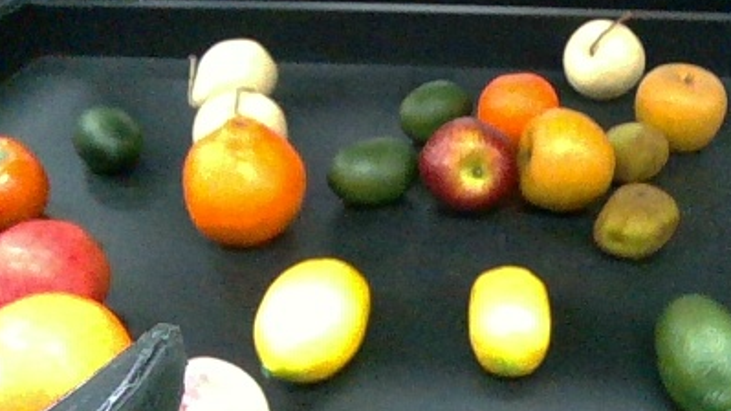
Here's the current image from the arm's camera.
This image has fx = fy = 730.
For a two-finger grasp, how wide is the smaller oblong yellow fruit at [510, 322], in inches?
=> About 2.3in
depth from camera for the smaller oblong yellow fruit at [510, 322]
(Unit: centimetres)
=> About 47.5cm
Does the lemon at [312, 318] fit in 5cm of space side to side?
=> Nope
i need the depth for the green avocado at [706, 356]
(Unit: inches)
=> About 17.4in
